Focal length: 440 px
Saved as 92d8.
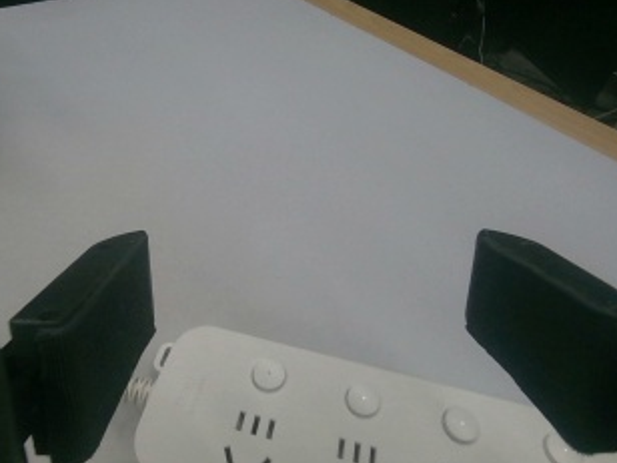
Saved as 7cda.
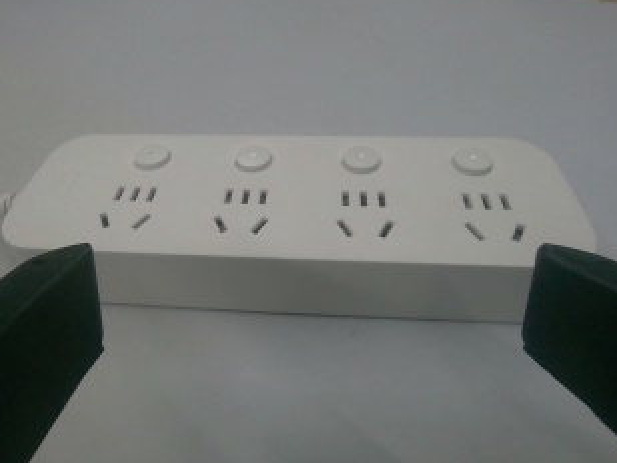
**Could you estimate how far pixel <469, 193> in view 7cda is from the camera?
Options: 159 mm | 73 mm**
159 mm

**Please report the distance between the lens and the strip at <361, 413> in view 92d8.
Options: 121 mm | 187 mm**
187 mm

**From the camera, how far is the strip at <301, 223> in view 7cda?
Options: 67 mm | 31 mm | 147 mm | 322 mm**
147 mm

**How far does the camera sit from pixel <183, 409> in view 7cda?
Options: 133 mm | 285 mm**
133 mm

